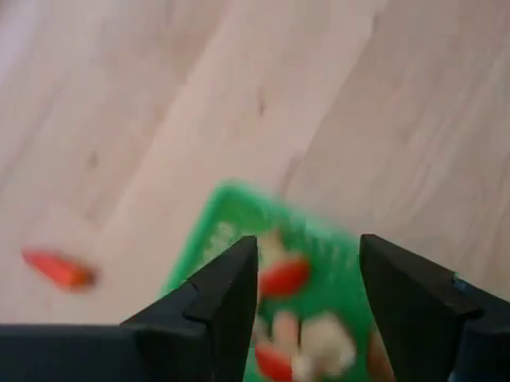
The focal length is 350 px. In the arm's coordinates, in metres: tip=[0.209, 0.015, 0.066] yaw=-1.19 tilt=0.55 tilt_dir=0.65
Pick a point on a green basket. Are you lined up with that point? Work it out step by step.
Green basket: pixel (240, 213)
Where the gripper would land: (317, 256)
Offset right in the image ≈ -0.031 m
Offset up in the image ≈ 0.018 m
Image right, in the arm's axes = (cos(yaw), sin(yaw)) = (cos(-1.19), sin(-1.19)) = (0.372, -0.928)
Image up, in the arm's axes = (-sin(yaw), cos(yaw)) = (0.928, 0.372)
Move = offset right × image right + offset up × image up = -0.031 × (0.372, -0.928) + 0.018 × (0.928, 0.372) = (0.005, 0.035) m
Goal = tip + move = (0.209, 0.015) + (0.005, 0.035) = (0.214, 0.050) m
Length of the move = √(0.005² + 0.035²) = 0.035 m
Lined up (within 0.02 m)? 0.035 ≥ 0.02, so no
